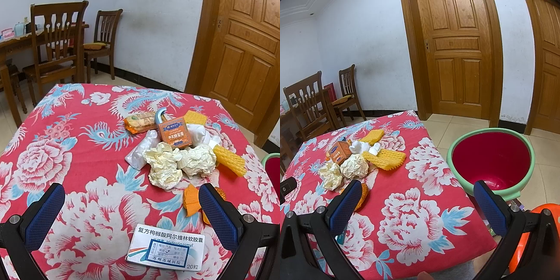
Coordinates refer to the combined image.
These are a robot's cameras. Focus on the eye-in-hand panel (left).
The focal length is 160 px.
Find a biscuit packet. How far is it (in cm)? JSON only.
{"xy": [139, 122], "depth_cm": 32.1}
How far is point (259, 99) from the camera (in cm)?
119.1
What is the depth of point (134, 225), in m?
0.19
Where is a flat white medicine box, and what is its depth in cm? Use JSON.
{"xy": [166, 247], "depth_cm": 15.0}
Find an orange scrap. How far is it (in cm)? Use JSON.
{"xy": [192, 200], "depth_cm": 20.3}
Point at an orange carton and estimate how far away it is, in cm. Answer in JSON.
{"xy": [174, 133], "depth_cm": 25.6}
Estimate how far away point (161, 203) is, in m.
0.21
